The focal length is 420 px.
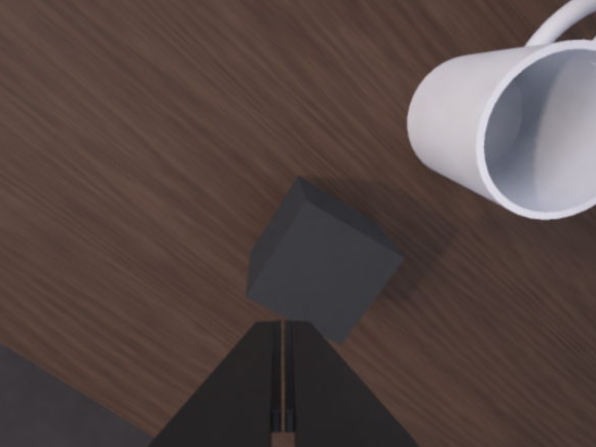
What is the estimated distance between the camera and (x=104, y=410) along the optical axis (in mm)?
528

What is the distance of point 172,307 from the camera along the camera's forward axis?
0.892 ft

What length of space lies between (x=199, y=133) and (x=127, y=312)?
12.5 centimetres

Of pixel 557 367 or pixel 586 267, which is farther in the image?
pixel 557 367

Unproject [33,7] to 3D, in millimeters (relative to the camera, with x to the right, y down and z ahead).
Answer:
(-135, -110, 214)

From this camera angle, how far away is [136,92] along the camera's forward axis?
23.0cm

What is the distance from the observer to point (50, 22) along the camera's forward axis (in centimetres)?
21.6

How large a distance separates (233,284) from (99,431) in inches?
14.47

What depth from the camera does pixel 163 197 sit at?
249mm

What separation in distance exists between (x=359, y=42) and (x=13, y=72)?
0.18 metres

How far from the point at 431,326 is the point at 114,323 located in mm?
209

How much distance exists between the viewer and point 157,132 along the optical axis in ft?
0.78

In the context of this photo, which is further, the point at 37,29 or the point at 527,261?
the point at 527,261

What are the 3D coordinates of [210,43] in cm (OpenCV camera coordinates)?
(-4.7, -9.6, 22.4)

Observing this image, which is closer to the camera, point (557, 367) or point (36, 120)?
point (36, 120)

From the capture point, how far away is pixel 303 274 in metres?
0.21

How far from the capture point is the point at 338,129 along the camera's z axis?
243mm
